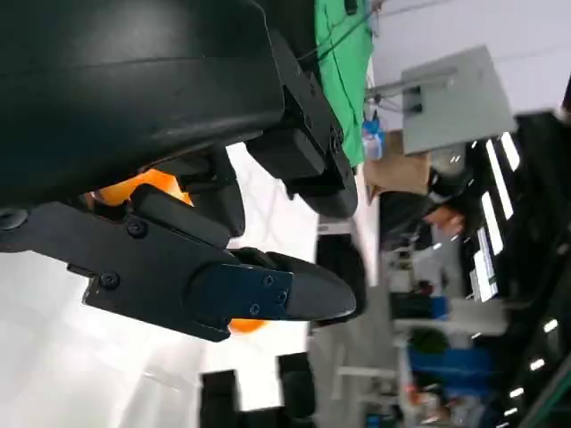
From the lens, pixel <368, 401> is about 439.0 centimeters away.
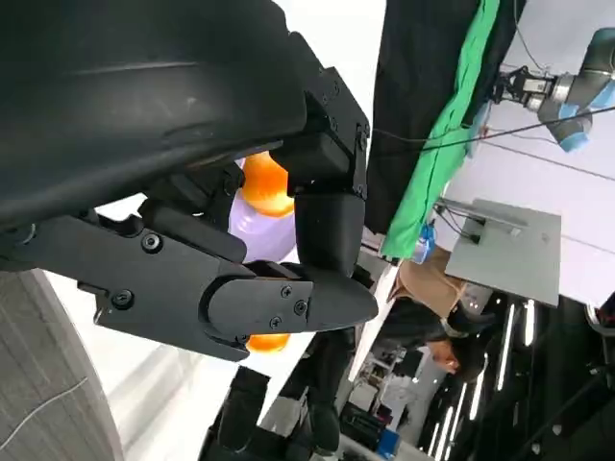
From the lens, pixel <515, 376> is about 461.8 centimeters away.
